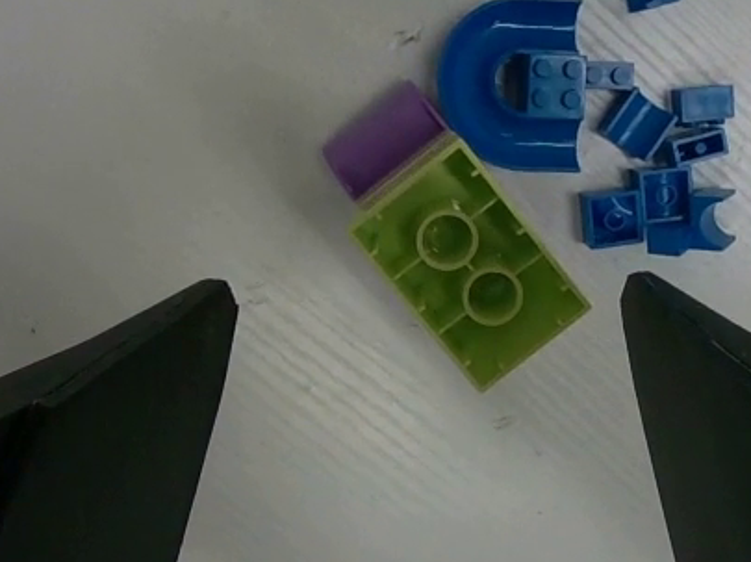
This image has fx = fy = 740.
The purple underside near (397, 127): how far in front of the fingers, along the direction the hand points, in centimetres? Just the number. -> 5.7
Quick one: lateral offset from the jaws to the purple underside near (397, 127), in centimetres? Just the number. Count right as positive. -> -0.9
